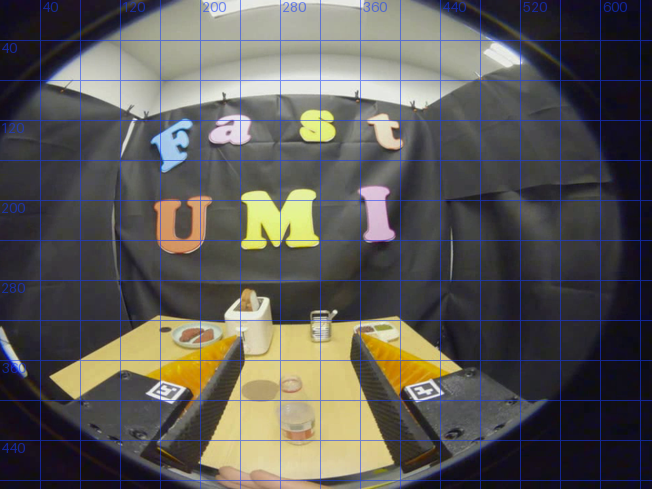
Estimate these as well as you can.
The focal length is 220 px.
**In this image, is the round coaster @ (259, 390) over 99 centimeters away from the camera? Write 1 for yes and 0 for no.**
0

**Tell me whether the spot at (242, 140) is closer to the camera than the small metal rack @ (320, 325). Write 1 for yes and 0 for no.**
0

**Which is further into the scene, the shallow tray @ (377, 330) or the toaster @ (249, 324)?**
the shallow tray

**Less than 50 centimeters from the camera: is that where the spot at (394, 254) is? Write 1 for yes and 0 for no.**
0

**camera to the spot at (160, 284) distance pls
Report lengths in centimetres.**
87.9 centimeters

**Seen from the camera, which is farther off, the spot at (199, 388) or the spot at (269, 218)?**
the spot at (269, 218)

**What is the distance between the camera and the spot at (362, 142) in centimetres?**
106.7 centimeters

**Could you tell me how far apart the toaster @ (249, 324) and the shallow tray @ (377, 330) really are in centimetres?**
46.3 centimeters

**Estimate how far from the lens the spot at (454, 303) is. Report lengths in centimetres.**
102.4 centimeters

